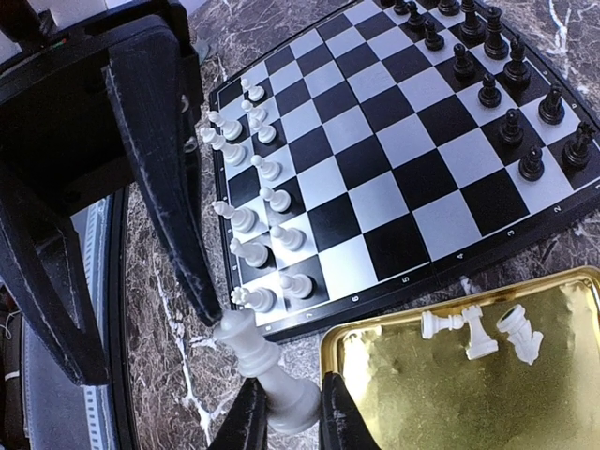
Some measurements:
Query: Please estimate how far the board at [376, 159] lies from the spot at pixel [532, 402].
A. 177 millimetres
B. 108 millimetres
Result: A
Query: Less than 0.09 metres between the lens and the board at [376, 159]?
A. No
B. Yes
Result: A
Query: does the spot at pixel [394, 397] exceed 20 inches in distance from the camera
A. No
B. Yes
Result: A
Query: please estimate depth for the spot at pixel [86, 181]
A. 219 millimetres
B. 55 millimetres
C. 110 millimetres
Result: C
